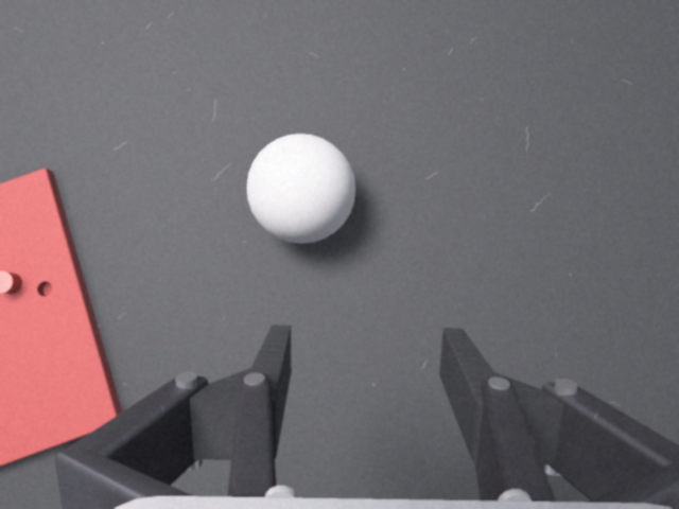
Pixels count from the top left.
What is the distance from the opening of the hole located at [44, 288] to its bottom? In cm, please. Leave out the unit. 0.6
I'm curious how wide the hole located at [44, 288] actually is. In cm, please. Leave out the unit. 0.9
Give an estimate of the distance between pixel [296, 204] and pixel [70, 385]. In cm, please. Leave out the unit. 16.2
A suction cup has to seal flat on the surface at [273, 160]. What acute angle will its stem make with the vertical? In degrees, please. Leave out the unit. 30
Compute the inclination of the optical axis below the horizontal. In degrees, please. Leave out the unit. 82
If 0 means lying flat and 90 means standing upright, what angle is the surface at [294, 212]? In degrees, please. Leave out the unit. 38
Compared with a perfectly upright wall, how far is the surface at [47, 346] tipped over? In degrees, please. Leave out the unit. 90
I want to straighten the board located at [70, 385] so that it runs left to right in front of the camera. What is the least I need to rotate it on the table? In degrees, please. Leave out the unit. 70
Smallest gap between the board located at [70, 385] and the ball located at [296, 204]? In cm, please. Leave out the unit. 10.9
